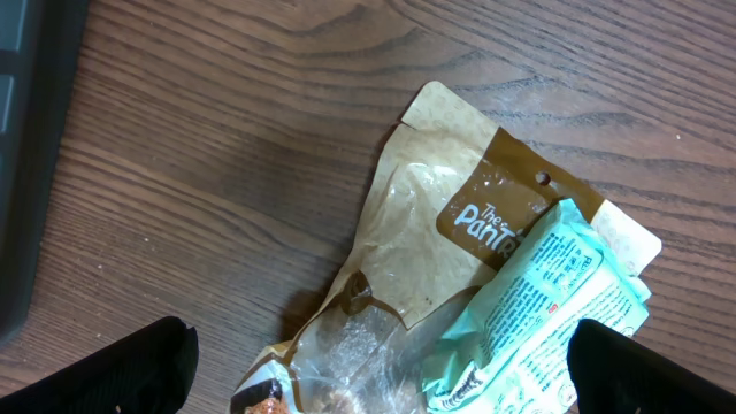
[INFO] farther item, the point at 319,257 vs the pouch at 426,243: The point at 319,257
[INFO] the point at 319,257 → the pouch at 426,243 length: 7 centimeters
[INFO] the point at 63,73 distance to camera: 19 centimeters
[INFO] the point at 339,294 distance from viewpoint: 19 centimeters
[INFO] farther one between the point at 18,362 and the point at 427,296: The point at 18,362
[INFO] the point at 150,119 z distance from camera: 21 centimeters
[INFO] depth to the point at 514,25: 18 centimeters
